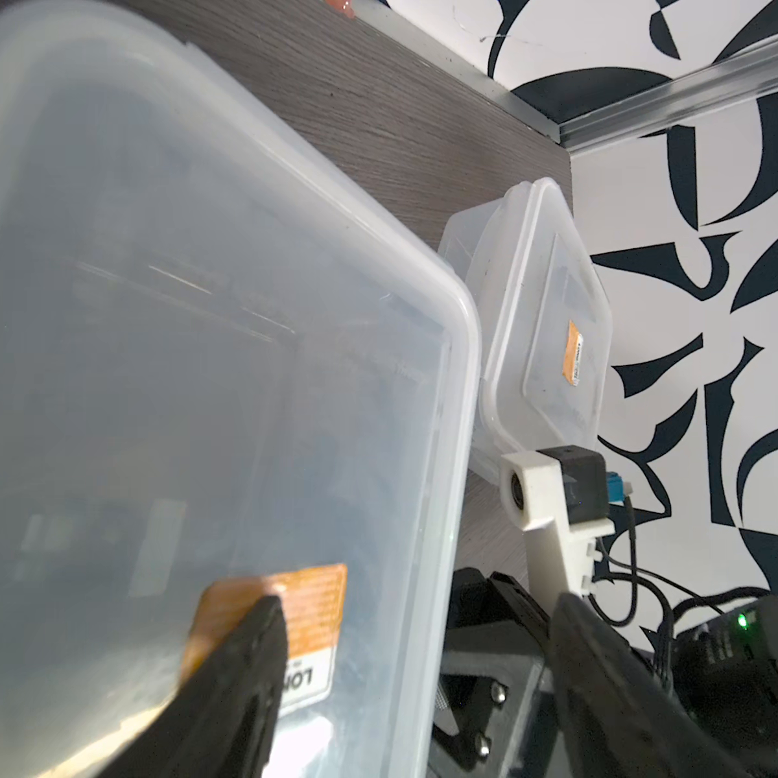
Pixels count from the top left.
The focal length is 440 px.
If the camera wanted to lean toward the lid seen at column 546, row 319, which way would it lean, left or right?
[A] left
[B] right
[B] right
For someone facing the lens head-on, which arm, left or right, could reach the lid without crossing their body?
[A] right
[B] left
[B] left
